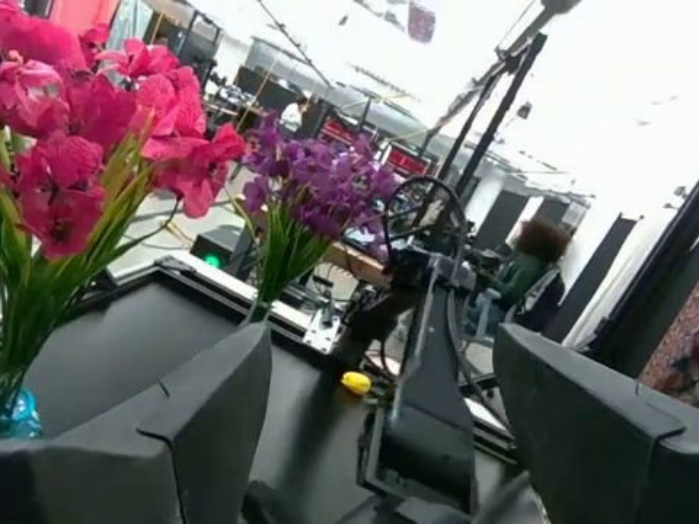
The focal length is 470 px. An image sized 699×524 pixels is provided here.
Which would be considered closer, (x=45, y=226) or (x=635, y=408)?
(x=635, y=408)

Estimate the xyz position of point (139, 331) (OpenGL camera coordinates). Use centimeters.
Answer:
(-28.7, -9.4, -63.9)

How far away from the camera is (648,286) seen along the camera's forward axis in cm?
72.7

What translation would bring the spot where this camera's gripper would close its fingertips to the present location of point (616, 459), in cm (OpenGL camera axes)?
(2.9, -0.8, 4.3)

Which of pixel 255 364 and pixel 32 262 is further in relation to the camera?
pixel 32 262

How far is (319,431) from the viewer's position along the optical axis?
0.62 meters

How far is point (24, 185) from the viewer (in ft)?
0.60

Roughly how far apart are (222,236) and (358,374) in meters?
1.75

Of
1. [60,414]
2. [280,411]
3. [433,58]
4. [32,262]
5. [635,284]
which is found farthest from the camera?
[433,58]

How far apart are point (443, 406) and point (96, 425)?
301 mm

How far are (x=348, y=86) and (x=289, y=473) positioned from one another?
202.64 inches

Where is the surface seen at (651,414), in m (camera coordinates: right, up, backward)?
(0.042, -0.021, -0.065)

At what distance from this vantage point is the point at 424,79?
16.627 feet

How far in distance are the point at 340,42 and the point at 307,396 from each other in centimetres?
509.8

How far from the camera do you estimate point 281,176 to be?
0.50 metres

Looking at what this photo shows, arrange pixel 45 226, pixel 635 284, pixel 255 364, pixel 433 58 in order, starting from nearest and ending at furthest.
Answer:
1. pixel 255 364
2. pixel 45 226
3. pixel 635 284
4. pixel 433 58

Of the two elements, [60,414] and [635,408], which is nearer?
[635,408]

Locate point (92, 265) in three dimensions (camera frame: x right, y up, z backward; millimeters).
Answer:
(-141, -2, -256)

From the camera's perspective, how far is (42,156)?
18.2 centimetres

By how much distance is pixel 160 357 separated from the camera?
1.989ft

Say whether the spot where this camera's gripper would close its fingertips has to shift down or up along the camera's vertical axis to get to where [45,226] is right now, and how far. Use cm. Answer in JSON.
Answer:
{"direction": "up", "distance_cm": 3.5}

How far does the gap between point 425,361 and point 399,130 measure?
201.54 inches

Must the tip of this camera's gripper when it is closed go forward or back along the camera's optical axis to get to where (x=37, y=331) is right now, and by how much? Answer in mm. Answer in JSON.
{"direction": "forward", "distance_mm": 138}

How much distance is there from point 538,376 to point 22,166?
0.653 ft

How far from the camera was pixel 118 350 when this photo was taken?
0.58m

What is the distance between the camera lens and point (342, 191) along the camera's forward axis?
493 mm

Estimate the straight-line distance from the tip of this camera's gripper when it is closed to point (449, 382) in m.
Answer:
0.26
